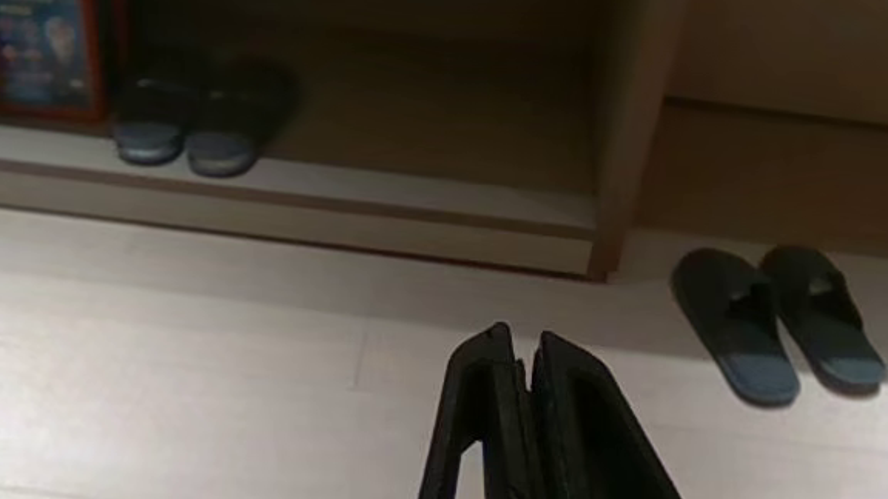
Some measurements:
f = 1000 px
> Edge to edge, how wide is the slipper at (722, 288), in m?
The span of the slipper at (722, 288) from edge to edge is 0.10 meters.
